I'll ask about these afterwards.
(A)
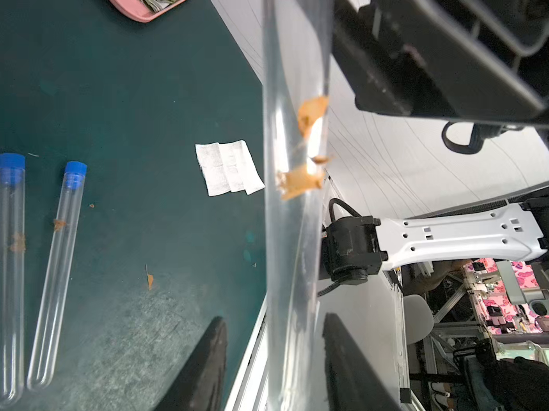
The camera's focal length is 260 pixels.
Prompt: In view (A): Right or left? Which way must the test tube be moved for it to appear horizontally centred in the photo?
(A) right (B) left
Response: A

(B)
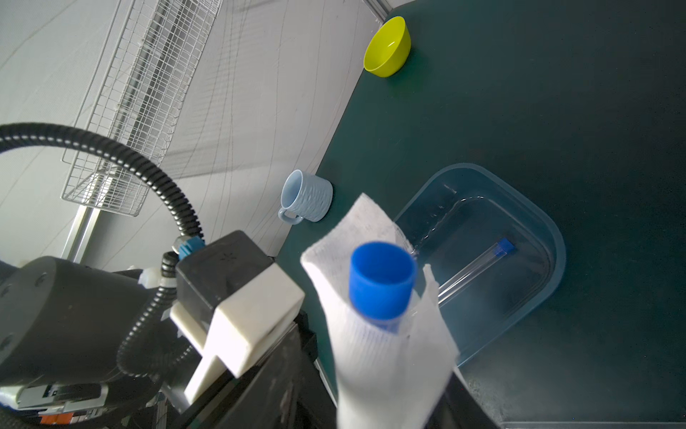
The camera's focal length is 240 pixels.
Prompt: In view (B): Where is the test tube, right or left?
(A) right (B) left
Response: A

